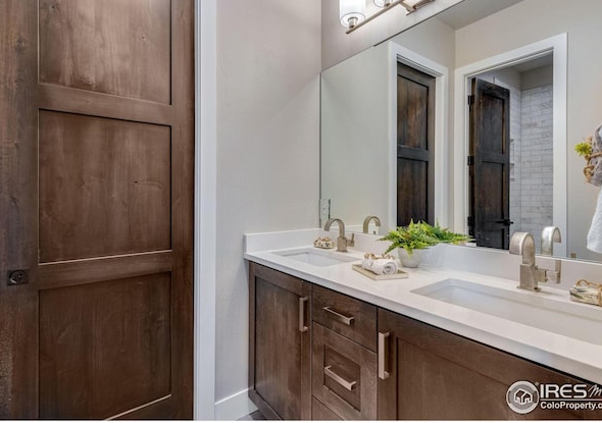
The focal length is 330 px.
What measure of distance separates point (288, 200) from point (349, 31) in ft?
3.18

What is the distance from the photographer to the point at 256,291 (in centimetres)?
166

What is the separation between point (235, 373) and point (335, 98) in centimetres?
162

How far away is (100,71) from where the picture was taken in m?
1.34

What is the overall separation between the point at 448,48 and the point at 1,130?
5.77ft

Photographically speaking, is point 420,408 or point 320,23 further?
point 320,23

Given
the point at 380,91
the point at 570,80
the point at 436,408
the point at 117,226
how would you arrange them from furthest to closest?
the point at 380,91, the point at 117,226, the point at 570,80, the point at 436,408

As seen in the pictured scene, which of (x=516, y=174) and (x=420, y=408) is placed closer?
(x=420, y=408)

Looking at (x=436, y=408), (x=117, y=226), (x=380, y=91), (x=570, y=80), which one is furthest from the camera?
(x=380, y=91)

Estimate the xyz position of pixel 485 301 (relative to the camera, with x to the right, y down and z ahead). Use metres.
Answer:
(0.66, 0.32, 1.16)

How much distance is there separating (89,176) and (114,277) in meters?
0.43

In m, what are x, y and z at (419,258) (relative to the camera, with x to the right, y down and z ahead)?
(0.52, 0.21, 1.43)

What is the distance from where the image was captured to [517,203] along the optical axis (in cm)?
123

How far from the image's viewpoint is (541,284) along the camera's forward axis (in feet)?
3.69

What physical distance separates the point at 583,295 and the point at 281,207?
1.33m

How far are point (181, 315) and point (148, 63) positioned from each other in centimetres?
115

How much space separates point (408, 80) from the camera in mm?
1588

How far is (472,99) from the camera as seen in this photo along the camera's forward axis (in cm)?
136

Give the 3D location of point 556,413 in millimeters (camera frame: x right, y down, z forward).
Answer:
(534, 422, 674)

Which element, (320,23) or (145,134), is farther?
(320,23)

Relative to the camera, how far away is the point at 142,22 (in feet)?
4.72

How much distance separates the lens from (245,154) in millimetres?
1705

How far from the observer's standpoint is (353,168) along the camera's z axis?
1.88 metres
